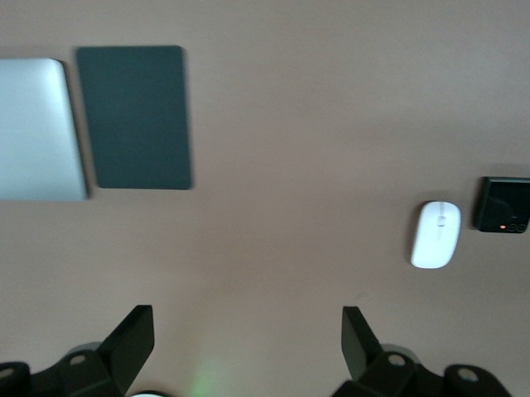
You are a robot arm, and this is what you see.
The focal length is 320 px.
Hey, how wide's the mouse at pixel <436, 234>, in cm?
6.3 cm
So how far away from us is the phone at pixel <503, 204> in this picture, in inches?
18.4 in
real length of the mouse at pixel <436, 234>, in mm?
109 mm
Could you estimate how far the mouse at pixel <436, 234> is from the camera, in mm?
478 mm
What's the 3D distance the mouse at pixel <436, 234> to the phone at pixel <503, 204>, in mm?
104 mm
